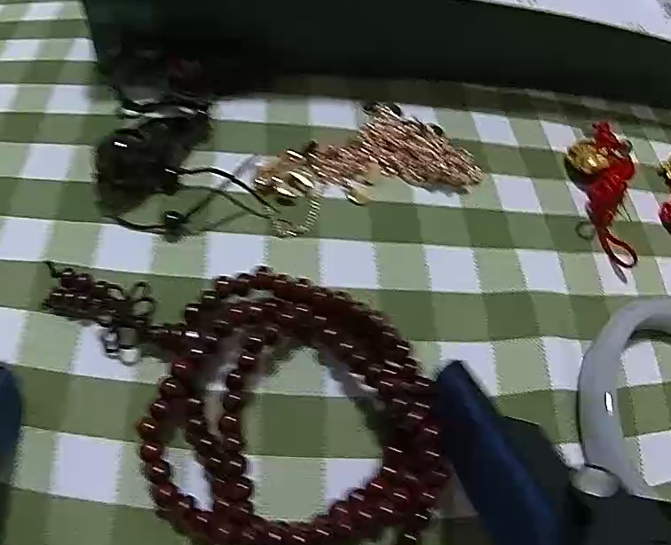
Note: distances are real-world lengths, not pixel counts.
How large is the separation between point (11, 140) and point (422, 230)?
0.422 ft

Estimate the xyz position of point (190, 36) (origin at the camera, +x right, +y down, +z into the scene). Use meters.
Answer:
(-0.045, -0.075, 0.159)

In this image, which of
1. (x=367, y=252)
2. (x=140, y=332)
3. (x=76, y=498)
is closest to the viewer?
(x=76, y=498)

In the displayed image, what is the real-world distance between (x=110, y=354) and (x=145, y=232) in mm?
36

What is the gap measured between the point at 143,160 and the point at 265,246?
0.132 ft

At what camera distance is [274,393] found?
12.1cm

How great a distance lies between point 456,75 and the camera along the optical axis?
0.19m

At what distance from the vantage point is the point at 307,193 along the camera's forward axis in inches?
6.03

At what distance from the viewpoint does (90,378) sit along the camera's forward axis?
114 millimetres

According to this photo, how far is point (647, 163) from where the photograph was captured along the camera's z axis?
19.2 centimetres

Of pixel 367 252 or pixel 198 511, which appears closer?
pixel 198 511

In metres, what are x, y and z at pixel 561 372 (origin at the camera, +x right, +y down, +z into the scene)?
(0.061, 0.027, 0.136)

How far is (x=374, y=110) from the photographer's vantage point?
0.18m

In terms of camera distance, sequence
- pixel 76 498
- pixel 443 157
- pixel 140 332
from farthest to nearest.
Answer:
1. pixel 443 157
2. pixel 140 332
3. pixel 76 498

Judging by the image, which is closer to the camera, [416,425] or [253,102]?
[416,425]

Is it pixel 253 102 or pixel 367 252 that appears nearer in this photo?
pixel 367 252

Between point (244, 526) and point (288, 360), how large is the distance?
0.04 m

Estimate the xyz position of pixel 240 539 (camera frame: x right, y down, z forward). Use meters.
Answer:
(-0.017, 0.054, 0.099)

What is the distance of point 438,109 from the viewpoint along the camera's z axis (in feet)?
0.60

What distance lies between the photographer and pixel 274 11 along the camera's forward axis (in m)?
0.15

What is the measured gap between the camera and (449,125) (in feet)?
0.59

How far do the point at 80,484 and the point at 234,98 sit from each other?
0.12 metres

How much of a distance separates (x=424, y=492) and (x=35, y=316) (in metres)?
0.10
